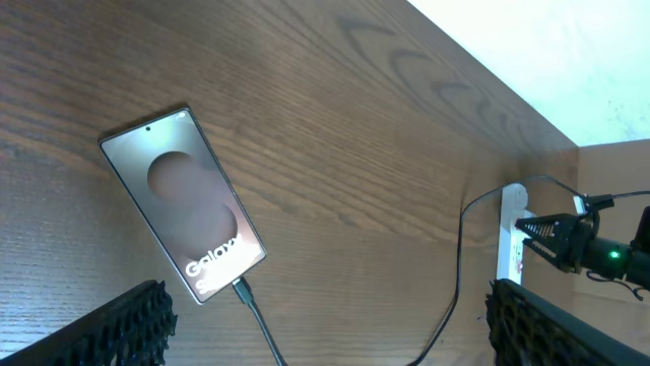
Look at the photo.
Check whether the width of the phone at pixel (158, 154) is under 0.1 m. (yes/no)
Yes.
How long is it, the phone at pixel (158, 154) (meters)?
0.161
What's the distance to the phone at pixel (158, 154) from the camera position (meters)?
0.279
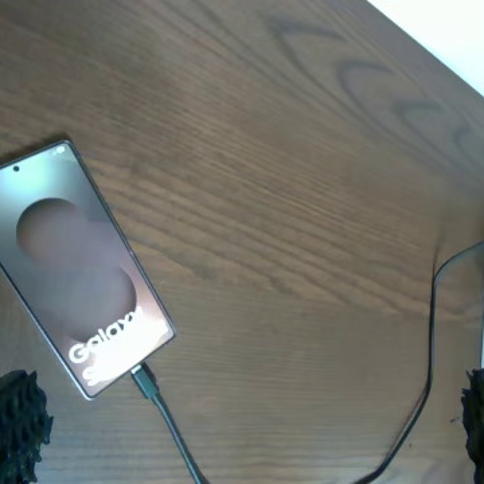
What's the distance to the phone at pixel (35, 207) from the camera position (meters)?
0.281
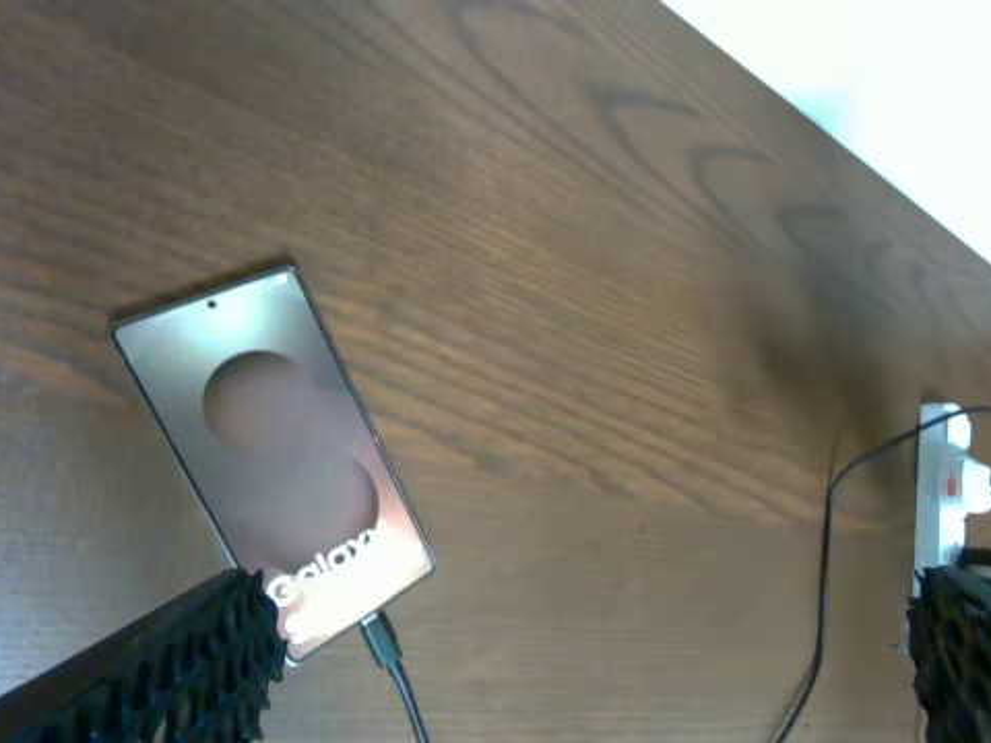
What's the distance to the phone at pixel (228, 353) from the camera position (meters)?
0.285
